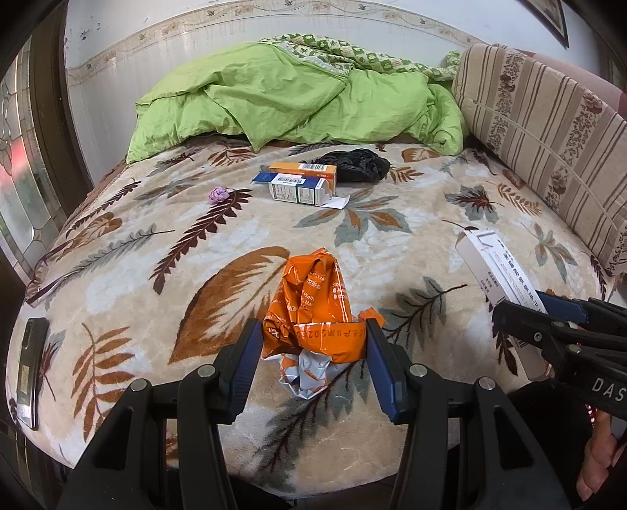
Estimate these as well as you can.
the crumpled orange wrapper at (313, 309) vs the purple wad at (218, 195) closest = crumpled orange wrapper
the black bag at (355, 165) distance to camera (inches) = 15.3
depth of point (329, 75) (inches) = 21.2
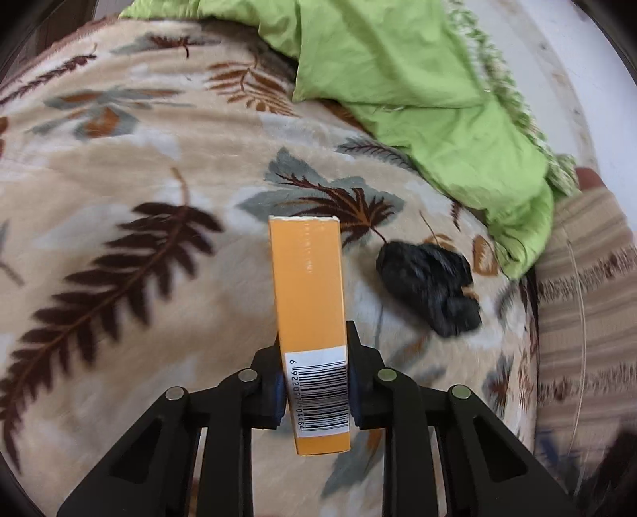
the green duvet at (402, 76) vs the crumpled black plastic bag at (430, 286) closest = crumpled black plastic bag
point (424, 128) distance to camera (inches) = 13.3
depth of the leaf-patterned blanket at (131, 191) (inches) = 4.7
